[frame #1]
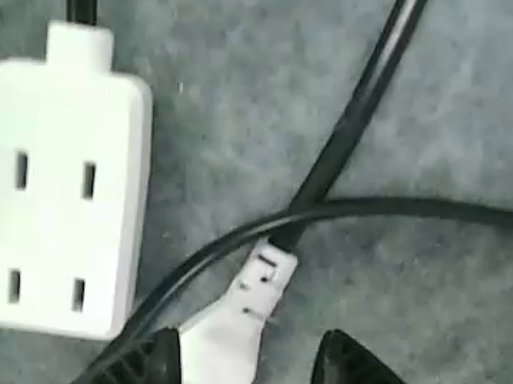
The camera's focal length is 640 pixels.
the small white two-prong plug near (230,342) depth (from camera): 13.4 centimetres
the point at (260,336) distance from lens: 14.0 centimetres
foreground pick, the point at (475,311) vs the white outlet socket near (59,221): the white outlet socket near (59,221)
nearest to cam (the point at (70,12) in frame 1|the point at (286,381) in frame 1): the point at (70,12) in frame 1
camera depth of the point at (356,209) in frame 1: 13.5 centimetres
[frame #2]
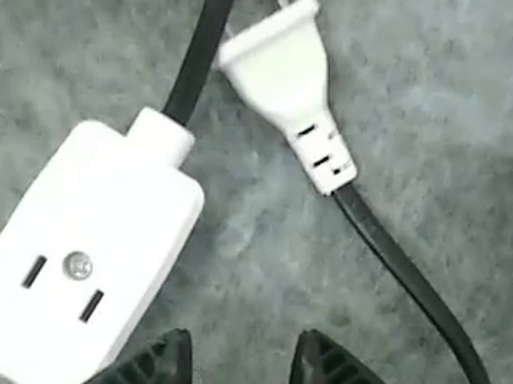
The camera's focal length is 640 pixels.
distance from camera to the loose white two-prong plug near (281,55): 13.2 centimetres
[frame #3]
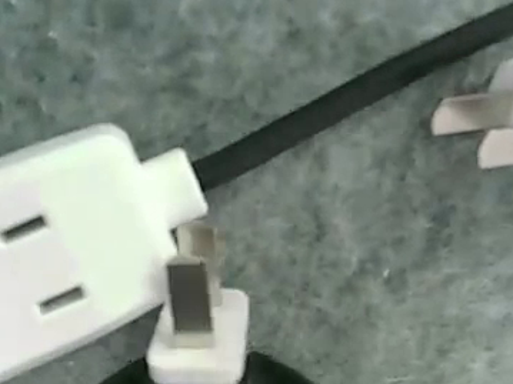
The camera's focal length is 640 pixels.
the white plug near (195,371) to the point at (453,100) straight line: 6.5 centimetres
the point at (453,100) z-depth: 11.6 centimetres
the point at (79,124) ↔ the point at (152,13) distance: 2.2 centimetres
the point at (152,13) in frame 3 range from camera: 11.0 centimetres
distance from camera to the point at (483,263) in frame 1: 14.0 centimetres
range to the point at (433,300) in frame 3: 13.3 centimetres
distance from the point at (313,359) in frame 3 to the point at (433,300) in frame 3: 2.8 centimetres
